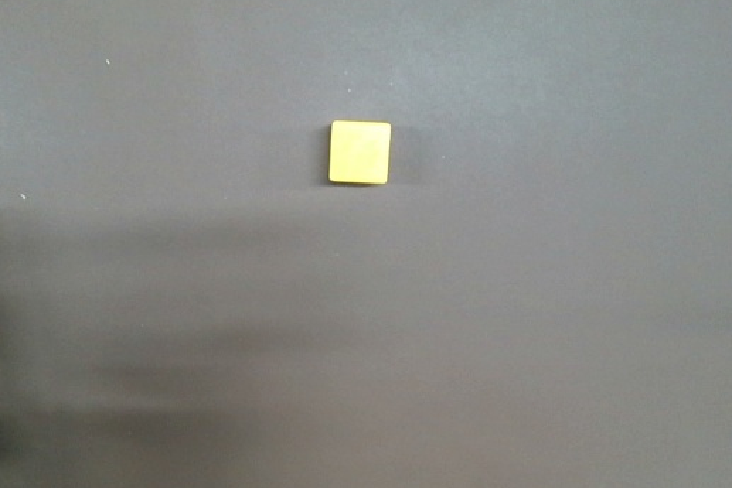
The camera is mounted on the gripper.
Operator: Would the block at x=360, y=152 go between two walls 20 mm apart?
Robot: no
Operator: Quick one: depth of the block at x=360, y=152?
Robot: 0.458 m from the camera.
